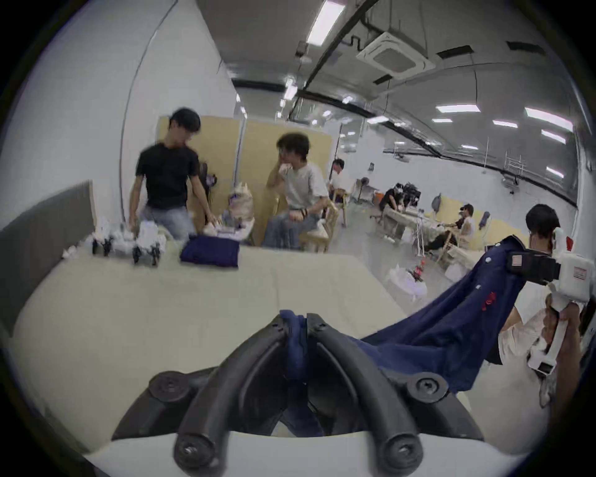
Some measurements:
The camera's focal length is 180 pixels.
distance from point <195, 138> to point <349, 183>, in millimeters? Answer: 2714 millimeters
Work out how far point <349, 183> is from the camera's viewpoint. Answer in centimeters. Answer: 320.4 centimeters
